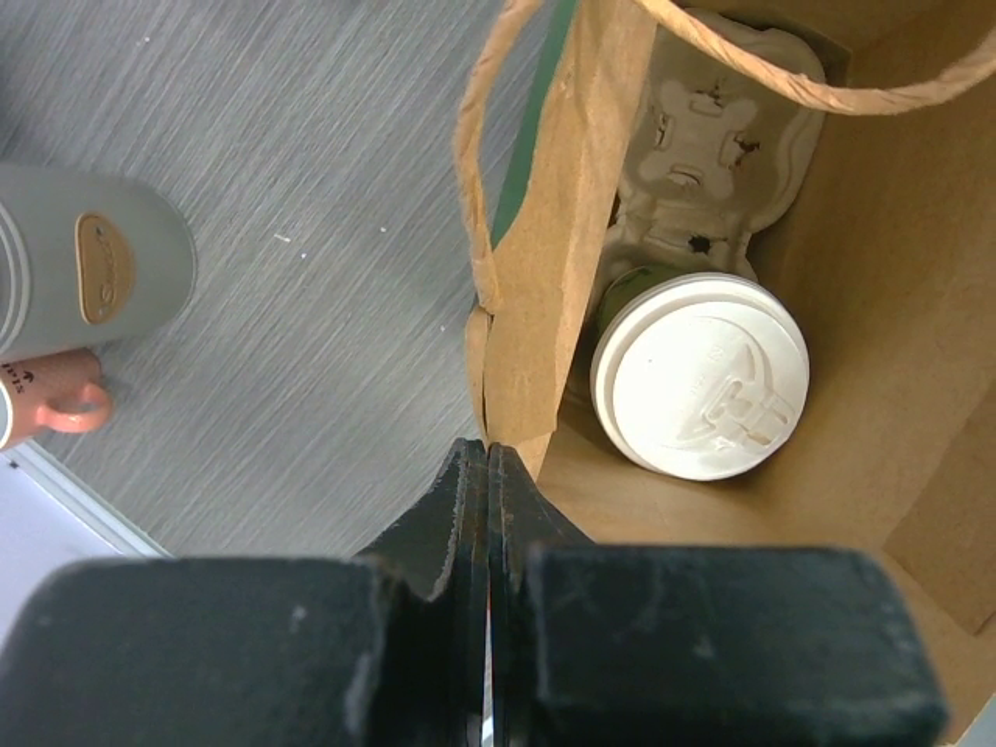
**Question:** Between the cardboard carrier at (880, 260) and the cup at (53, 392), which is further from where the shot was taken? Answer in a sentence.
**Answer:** Comparing the cup at (53, 392) with the cardboard carrier at (880, 260), the object at greater depth is the cup.

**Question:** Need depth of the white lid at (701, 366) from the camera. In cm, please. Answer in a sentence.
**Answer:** The camera is separated from the white lid at (701, 366) by 24.8 centimetres.

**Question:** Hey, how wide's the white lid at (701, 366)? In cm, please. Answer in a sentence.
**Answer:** The true width of the white lid at (701, 366) is 8.7 centimetres.

